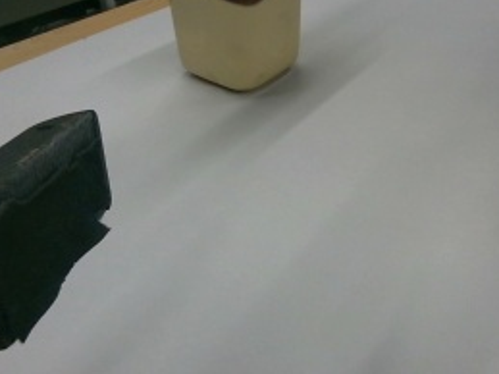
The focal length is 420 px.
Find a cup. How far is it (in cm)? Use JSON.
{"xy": [237, 41], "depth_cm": 29.9}
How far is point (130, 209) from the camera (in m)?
0.234
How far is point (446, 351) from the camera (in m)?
0.171
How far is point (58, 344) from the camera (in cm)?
17.3
